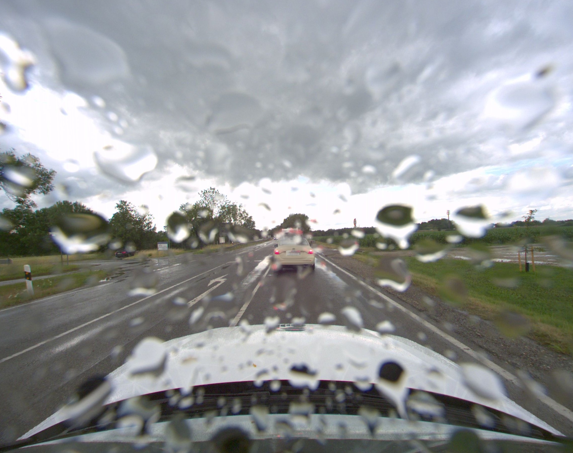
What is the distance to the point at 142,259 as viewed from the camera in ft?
94.8

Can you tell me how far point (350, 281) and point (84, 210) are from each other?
6170 centimetres

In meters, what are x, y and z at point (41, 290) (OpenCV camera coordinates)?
(-8.15, 2.09, 7.90)

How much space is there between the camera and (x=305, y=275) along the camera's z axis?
356 inches

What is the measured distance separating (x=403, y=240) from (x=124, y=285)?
2919 cm

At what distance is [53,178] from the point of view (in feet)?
45.9

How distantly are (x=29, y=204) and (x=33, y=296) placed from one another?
33.4 ft

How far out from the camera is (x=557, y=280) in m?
8.73

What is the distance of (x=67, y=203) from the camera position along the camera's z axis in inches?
1952

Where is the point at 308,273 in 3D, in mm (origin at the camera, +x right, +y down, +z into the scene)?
(853, 1814, 9470)

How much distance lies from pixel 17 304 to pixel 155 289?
3549mm

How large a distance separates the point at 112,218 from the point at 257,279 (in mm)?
51372

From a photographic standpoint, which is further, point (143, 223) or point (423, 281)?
point (143, 223)

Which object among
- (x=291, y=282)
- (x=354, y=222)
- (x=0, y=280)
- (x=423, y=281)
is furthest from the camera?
(x=354, y=222)

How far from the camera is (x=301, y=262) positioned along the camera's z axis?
9.88 metres

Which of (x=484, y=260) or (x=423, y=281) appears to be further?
(x=484, y=260)

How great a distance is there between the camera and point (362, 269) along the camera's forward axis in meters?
11.2

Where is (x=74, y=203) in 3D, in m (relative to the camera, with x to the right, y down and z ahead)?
(-43.62, -4.58, 49.40)

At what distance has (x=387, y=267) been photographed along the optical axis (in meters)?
10.9

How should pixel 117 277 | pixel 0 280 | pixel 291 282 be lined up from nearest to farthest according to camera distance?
1. pixel 291 282
2. pixel 117 277
3. pixel 0 280

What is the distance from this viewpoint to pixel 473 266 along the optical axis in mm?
12863

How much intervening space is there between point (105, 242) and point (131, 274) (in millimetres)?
42700

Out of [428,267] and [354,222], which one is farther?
[354,222]
